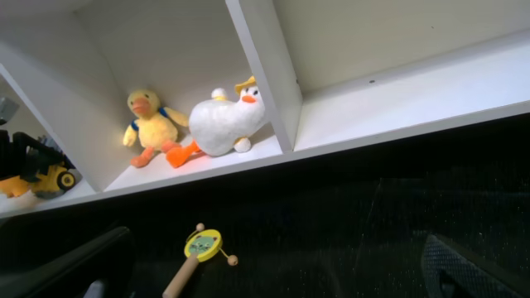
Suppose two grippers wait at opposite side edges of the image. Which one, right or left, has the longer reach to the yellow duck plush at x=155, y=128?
right
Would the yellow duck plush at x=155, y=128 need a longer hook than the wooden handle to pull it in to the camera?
yes
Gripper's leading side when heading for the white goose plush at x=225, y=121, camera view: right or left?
left
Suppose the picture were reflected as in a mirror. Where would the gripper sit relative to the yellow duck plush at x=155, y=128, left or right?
left
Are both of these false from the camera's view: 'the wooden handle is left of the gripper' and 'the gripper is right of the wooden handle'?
no
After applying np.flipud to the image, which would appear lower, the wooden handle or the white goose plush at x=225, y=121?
the white goose plush
